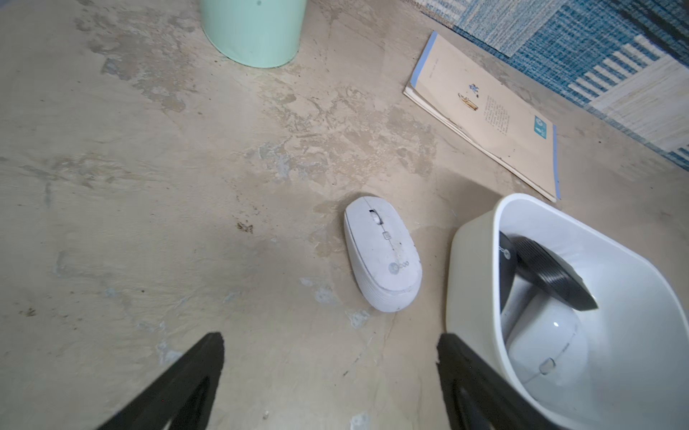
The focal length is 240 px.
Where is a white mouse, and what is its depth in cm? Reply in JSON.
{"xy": [384, 256], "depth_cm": 19.9}
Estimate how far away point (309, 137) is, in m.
0.250
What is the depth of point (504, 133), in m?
0.353
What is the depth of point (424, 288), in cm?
23.3
